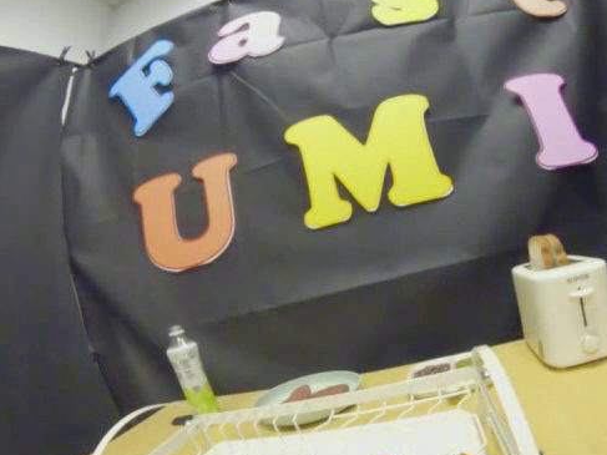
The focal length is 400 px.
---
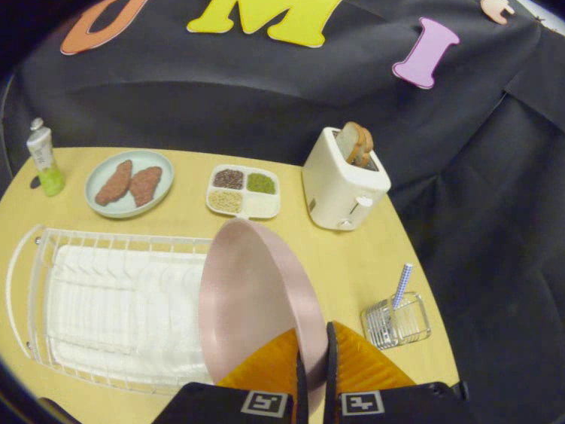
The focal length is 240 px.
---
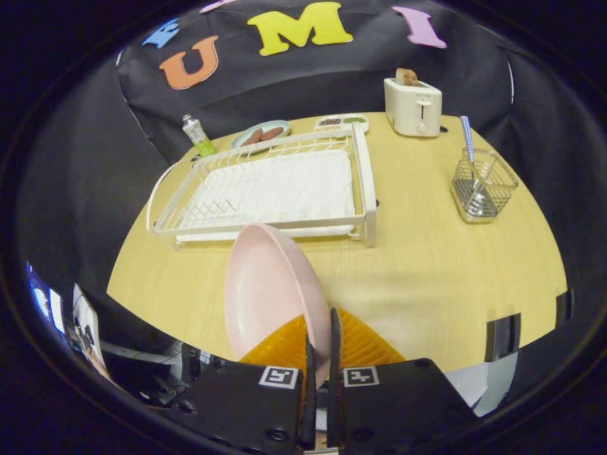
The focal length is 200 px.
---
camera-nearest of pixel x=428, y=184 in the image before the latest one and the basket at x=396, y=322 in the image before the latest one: basket at x=396, y=322 in the image before the latest one
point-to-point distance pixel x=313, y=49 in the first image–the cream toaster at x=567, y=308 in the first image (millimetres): 957
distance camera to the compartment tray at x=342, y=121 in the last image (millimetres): 538
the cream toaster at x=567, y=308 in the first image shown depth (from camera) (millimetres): 452
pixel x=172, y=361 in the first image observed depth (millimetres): 679
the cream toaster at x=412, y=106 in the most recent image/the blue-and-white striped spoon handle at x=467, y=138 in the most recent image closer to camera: blue-and-white striped spoon handle
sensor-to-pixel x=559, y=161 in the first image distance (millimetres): 789
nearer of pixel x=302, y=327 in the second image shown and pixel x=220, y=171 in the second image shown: pixel x=302, y=327 in the second image shown
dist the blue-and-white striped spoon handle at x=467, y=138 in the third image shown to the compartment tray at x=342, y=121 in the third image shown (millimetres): 411
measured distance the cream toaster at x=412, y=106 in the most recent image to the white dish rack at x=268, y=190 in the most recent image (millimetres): 405
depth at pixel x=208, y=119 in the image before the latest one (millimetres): 609
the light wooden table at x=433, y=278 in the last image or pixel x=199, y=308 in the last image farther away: pixel x=199, y=308 in the last image
